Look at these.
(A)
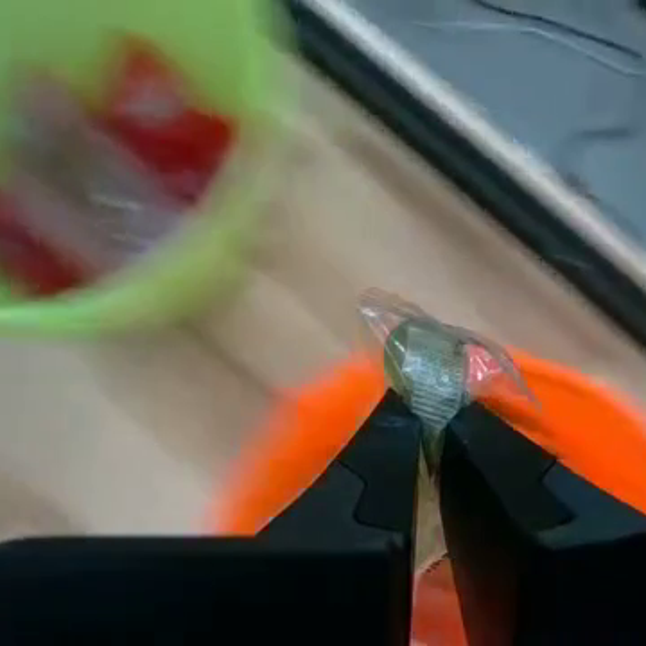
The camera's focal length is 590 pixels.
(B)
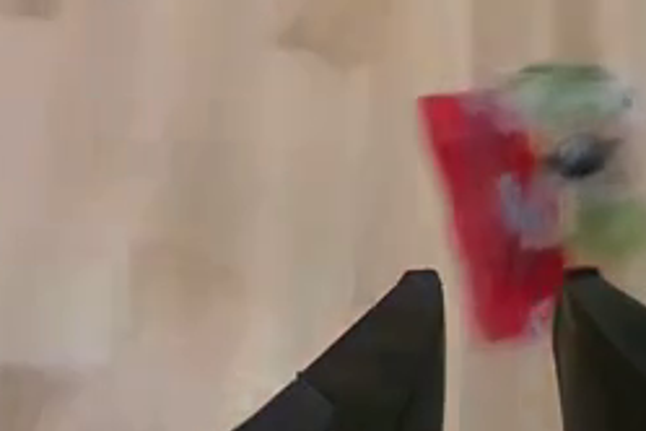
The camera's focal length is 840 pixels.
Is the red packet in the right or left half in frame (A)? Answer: left
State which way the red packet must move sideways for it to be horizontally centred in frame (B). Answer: left
